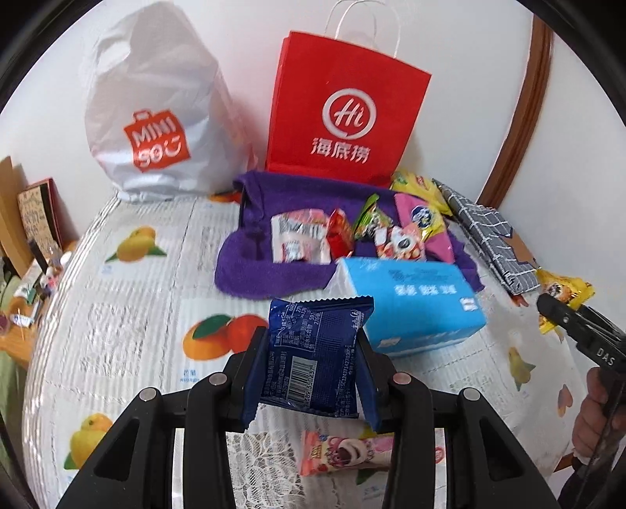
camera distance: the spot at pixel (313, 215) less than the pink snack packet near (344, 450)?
no

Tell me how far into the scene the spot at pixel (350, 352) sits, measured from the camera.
roughly 99 mm

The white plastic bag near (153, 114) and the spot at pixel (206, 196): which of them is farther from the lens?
the spot at pixel (206, 196)

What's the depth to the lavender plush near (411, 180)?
The camera can't see the lavender plush from here.

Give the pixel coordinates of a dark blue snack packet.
(313, 356)

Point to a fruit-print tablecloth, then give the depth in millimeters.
(129, 321), 181 mm

